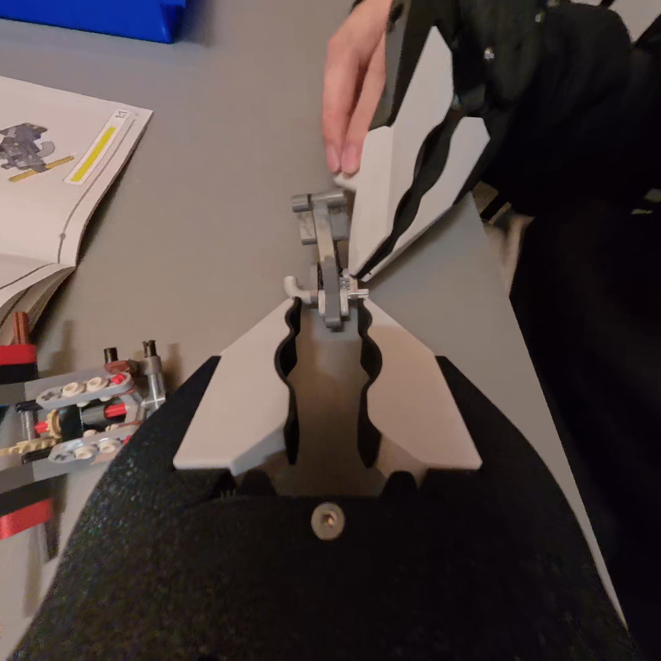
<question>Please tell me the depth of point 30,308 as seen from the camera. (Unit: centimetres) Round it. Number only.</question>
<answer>13</answer>
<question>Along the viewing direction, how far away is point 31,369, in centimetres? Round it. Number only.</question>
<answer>12</answer>
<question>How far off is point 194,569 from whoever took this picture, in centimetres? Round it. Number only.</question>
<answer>4</answer>
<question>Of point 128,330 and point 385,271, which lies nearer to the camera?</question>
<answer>point 128,330</answer>
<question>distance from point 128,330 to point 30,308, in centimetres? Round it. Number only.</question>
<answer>4</answer>
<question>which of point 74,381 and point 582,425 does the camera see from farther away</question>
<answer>point 582,425</answer>
